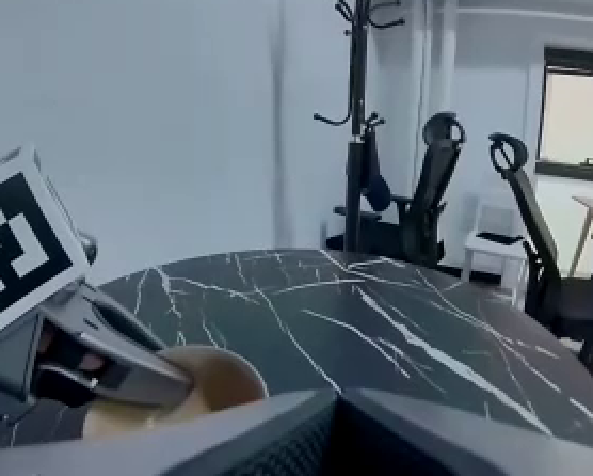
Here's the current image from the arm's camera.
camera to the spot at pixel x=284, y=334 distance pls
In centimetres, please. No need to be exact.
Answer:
Roughly 44 cm.
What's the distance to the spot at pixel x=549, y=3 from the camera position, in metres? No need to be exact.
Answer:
Roughly 1.44 m.
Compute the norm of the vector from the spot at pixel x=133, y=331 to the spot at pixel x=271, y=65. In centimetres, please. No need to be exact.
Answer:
Roughly 113 cm.
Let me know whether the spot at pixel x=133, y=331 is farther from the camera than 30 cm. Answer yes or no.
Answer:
No.
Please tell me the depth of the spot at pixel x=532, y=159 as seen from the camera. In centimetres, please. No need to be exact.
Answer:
Roughly 181 cm.
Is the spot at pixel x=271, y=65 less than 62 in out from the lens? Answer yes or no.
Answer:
Yes.
